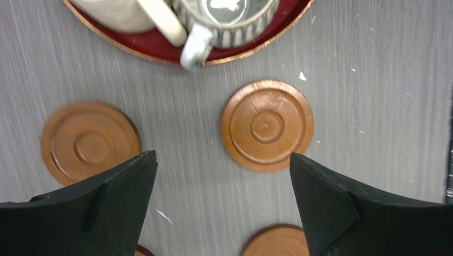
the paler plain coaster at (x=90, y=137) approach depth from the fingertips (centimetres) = 8.0
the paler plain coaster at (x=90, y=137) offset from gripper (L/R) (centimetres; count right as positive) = -15.3
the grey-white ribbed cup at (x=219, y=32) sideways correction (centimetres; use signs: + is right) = -0.3
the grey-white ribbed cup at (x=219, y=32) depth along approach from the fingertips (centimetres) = 10.2
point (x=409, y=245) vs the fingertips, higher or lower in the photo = lower
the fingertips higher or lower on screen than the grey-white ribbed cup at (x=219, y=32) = lower
